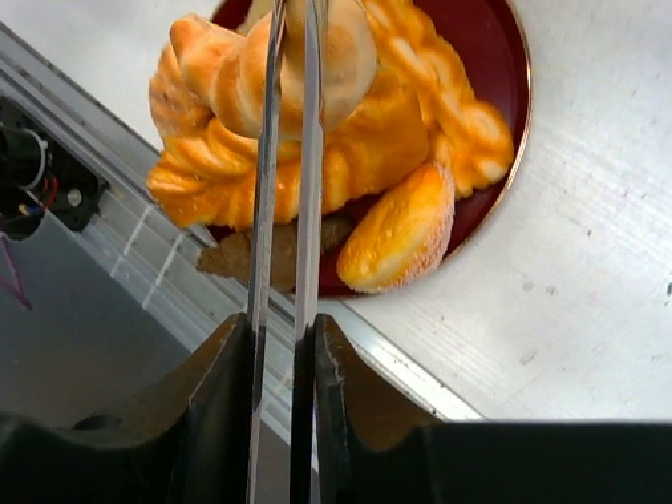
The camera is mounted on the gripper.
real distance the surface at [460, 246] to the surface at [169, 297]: 11.6 in
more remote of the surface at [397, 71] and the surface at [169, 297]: The surface at [169, 297]
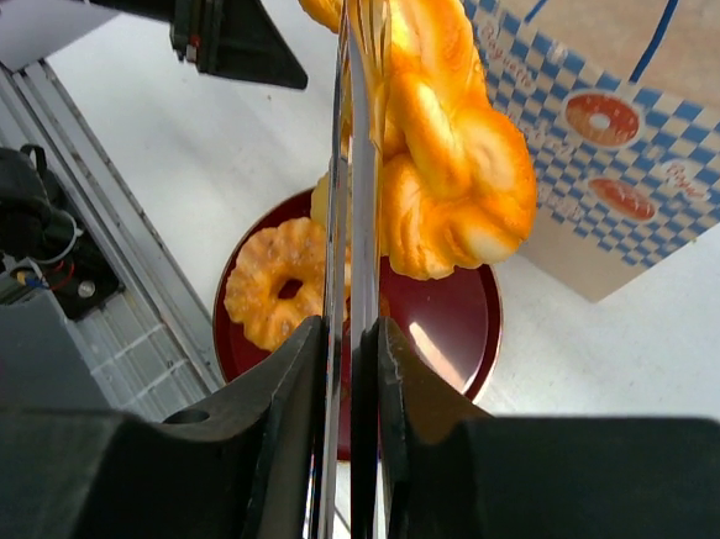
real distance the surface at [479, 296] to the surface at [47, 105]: 24.7 in
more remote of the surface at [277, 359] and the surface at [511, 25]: The surface at [511, 25]
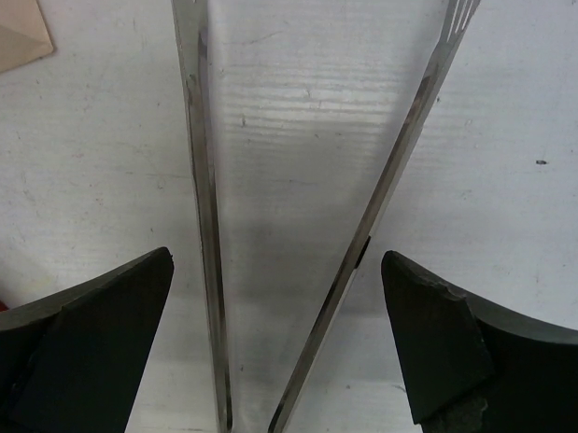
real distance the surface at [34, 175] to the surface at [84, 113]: 1.6 in
